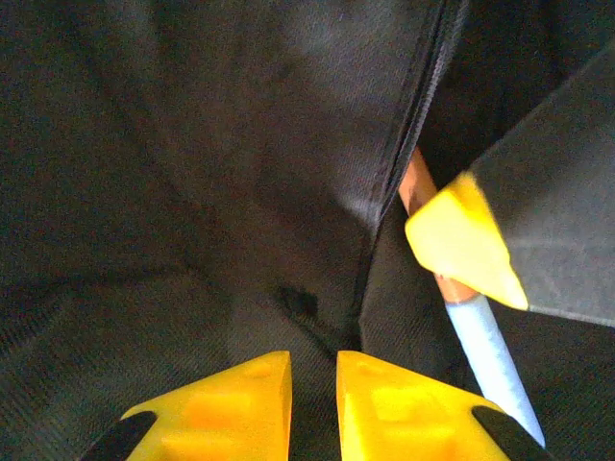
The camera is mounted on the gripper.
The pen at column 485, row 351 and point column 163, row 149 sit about 11.6 centimetres from each other.
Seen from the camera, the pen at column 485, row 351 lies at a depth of 11.8 centimetres.
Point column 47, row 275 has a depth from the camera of 9.6 centimetres.
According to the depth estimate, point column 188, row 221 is 11.6 centimetres from the camera.
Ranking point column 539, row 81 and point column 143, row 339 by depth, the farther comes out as point column 539, row 81.
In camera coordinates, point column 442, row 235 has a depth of 10.4 centimetres.
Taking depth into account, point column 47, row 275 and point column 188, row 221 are 3.9 centimetres apart.
